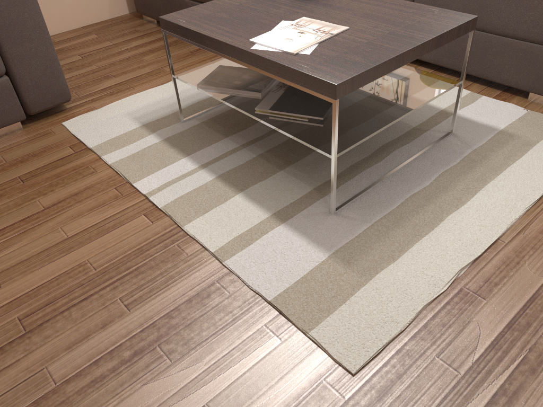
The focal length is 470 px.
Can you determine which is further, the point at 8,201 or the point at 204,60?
the point at 204,60

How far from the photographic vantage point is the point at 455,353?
53.6 inches

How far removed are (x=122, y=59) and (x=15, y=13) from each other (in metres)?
1.02

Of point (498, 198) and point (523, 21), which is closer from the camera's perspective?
point (498, 198)

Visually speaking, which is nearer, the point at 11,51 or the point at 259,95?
the point at 259,95

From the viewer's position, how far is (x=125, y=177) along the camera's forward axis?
2.16 meters

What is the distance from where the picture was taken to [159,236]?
184 cm

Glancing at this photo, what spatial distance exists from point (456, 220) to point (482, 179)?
303mm

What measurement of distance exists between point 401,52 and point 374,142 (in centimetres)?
63

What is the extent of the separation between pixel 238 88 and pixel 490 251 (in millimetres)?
1265

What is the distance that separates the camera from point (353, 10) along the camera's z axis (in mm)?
2081

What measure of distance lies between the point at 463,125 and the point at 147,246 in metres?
1.61

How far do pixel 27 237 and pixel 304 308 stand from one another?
1160 mm

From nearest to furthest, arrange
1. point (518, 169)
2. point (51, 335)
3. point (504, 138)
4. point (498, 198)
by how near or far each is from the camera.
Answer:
point (51, 335)
point (498, 198)
point (518, 169)
point (504, 138)

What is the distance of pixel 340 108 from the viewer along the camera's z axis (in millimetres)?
1986

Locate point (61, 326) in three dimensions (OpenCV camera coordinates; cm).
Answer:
(-68, 40, 153)

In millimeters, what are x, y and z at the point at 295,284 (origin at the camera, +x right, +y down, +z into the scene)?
(80, 275, 1590)

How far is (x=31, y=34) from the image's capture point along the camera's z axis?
7.88 feet

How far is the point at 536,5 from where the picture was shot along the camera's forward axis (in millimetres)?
2227

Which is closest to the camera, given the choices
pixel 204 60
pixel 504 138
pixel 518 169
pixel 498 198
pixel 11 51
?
pixel 498 198

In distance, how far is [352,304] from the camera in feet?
4.95

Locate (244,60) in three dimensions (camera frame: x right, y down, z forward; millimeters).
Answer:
(-106, -557, 1833)

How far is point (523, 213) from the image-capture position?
70.8 inches
